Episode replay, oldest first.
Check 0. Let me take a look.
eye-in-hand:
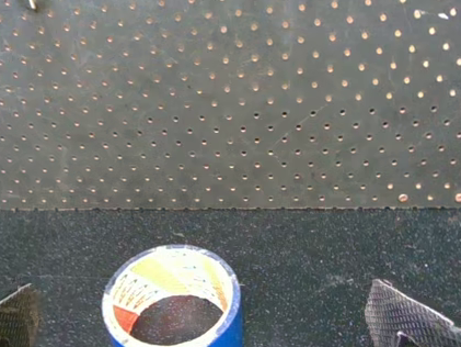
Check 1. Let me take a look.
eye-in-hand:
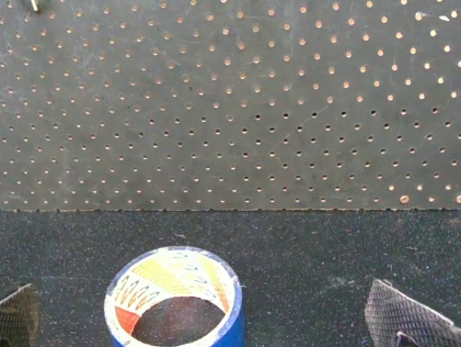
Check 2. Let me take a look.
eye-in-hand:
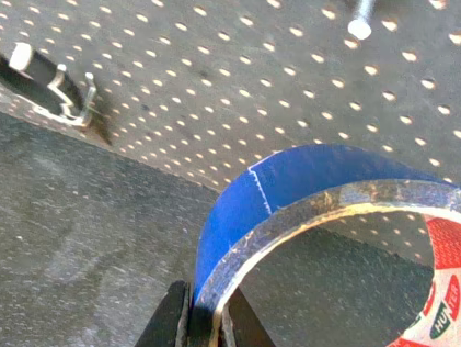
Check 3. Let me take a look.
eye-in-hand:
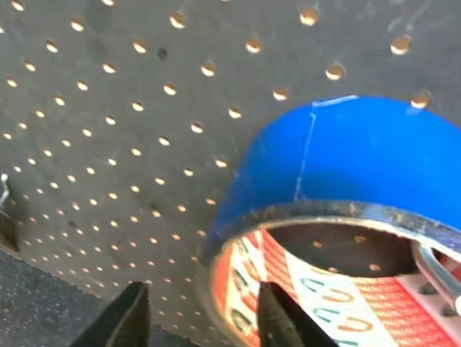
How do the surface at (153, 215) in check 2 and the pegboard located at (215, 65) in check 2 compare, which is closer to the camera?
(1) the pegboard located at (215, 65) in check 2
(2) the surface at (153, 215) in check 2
(1) the pegboard located at (215, 65) in check 2
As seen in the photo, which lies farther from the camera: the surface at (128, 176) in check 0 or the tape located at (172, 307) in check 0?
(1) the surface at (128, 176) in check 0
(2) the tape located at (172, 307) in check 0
(1) the surface at (128, 176) in check 0
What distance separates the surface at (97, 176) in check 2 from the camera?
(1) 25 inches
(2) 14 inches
(2) 14 inches
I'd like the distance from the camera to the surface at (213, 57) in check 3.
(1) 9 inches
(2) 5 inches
(2) 5 inches
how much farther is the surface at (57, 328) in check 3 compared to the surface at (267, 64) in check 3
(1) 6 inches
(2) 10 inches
(1) 6 inches
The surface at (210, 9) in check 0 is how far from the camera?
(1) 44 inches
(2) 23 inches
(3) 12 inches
(3) 12 inches
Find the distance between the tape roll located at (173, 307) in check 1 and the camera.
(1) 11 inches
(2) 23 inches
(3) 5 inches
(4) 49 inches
(1) 11 inches
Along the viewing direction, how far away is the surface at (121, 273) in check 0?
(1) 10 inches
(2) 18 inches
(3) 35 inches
(1) 10 inches
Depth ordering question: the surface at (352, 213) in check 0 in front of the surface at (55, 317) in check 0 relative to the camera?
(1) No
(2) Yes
(1) No
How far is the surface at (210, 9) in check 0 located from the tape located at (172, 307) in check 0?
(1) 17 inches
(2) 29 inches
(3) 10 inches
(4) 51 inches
(3) 10 inches
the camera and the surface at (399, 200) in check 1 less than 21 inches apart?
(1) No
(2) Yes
(2) Yes
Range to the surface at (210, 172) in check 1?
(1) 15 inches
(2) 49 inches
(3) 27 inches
(1) 15 inches
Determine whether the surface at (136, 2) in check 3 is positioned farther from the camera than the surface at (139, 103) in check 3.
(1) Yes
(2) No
(2) No
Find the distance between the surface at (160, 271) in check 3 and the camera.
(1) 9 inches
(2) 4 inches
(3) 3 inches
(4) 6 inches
(1) 9 inches
